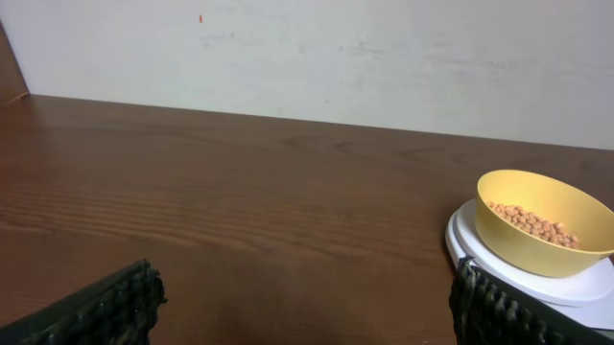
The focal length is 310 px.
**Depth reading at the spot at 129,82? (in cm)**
58.3 centimetres from the camera.

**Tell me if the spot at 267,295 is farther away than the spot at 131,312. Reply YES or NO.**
YES

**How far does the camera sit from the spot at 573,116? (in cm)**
It's 59.7 centimetres away.

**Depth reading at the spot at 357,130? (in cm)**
The camera is 58.7 centimetres from the spot at 357,130.

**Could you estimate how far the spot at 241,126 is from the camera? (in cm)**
Estimated at 55.7 centimetres.

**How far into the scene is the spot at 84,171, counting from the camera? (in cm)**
I'd estimate 39.9 centimetres.

